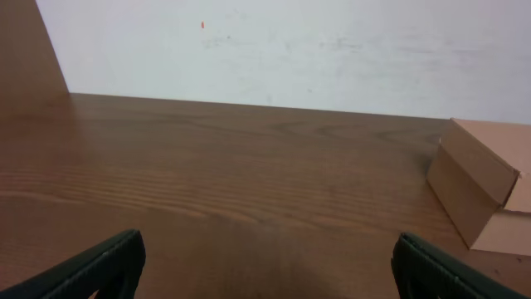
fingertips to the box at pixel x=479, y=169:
304 millimetres.
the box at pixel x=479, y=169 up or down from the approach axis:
Down.
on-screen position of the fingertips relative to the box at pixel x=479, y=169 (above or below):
Below.
